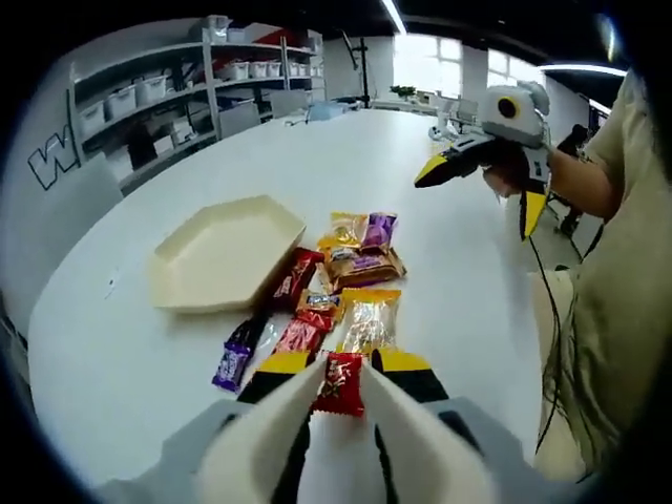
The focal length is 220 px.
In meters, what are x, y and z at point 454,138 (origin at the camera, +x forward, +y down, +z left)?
(0.668, -0.428, -0.426)

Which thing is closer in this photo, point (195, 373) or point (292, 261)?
point (195, 373)

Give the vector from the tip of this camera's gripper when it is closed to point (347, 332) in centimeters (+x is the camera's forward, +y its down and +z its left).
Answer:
(4.8, 1.4, -0.8)

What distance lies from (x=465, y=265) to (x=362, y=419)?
0.198 metres

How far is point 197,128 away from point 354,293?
2752 millimetres

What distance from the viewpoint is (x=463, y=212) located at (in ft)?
1.028

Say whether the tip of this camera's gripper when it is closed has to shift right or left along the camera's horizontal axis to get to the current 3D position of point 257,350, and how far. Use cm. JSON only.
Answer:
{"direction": "left", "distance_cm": 6.8}

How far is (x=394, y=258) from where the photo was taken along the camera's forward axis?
0.229m

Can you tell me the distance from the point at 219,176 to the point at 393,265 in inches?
19.70

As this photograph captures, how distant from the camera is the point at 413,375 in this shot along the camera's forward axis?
0.076 metres

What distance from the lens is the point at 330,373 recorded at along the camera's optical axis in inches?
4.67

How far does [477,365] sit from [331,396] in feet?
0.415

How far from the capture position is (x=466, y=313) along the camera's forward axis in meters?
0.184

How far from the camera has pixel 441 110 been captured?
2459 mm

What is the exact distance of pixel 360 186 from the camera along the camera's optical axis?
0.382 metres

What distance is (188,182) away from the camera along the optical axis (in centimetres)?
50.5

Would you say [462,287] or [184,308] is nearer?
[184,308]

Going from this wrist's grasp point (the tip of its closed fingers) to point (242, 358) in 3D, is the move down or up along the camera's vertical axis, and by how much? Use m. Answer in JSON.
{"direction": "down", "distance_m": 0.034}

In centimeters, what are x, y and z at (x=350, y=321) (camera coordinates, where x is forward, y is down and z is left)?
(17.5, 5.6, -0.8)

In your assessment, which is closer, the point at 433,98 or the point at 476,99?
the point at 433,98

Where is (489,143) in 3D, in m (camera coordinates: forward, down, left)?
(0.184, -0.123, -0.168)

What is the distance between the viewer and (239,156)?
24.03 inches

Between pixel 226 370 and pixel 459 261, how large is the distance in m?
0.263

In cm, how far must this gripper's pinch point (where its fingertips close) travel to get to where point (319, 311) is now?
6.6

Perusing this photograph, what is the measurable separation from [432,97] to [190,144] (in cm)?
328.6

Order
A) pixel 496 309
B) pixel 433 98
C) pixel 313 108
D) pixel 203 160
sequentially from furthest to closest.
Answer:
pixel 433 98 → pixel 313 108 → pixel 203 160 → pixel 496 309

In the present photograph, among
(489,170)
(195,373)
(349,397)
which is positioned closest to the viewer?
(349,397)
